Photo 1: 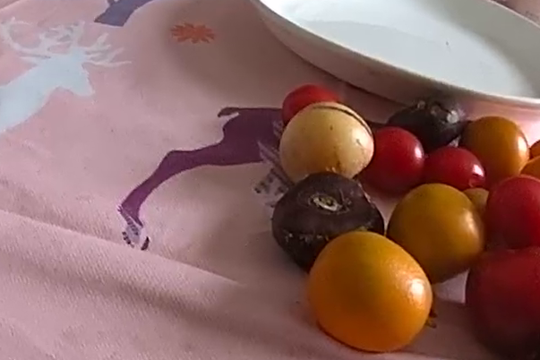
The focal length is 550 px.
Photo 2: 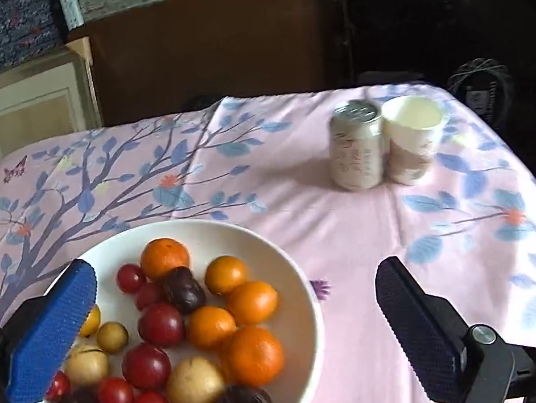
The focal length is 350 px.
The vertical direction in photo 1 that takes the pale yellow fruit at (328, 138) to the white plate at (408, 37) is up.
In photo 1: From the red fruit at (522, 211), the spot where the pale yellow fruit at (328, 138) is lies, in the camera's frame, 65 millimetres left, 30 millimetres up and 42 millimetres forward.
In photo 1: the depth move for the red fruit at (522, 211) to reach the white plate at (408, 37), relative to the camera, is farther
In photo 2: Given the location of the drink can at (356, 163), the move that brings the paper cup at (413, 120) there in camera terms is 64 millimetres left, 47 millimetres down and 17 millimetres forward.
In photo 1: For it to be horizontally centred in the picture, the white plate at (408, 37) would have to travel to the left.
